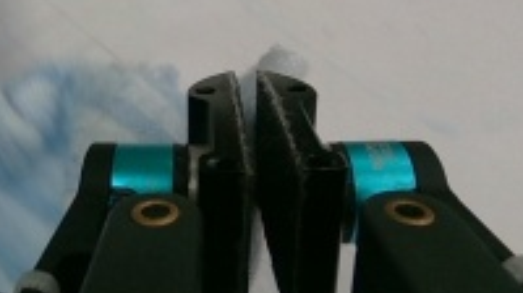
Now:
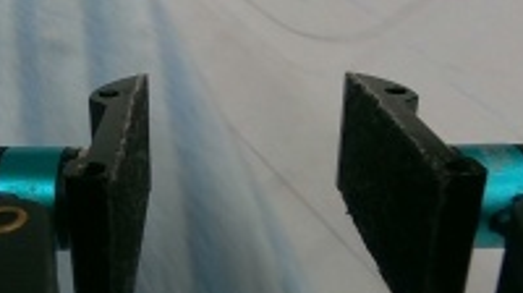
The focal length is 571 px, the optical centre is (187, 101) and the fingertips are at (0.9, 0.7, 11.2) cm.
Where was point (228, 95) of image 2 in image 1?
[91, 20]
